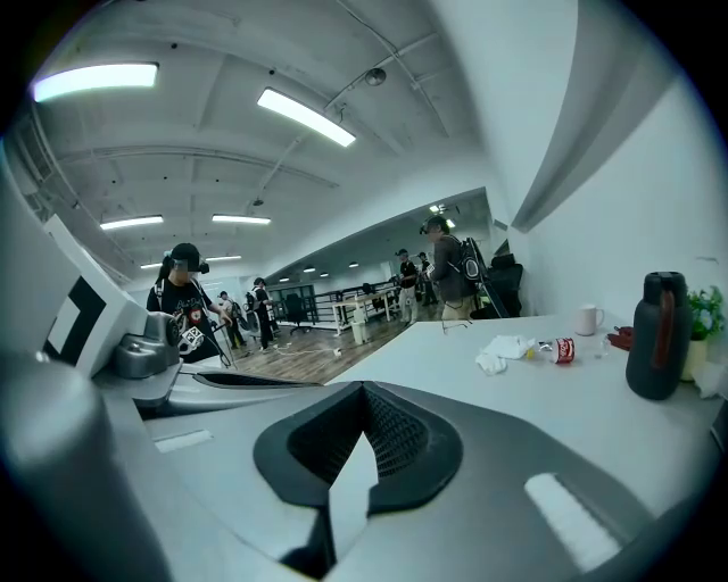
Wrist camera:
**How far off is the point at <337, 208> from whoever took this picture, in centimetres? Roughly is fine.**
The point at <337, 208> sits about 357 cm away.

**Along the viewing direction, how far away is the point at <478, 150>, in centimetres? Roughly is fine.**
The camera is 179 cm from the point at <478, 150>.

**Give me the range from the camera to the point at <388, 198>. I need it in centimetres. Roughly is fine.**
The camera is 281 cm from the point at <388, 198>.

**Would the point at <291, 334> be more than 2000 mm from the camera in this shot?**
yes

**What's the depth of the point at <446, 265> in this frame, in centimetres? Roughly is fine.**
Roughly 140 cm from the viewpoint.

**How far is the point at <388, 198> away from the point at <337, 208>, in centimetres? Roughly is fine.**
I get 129 cm.

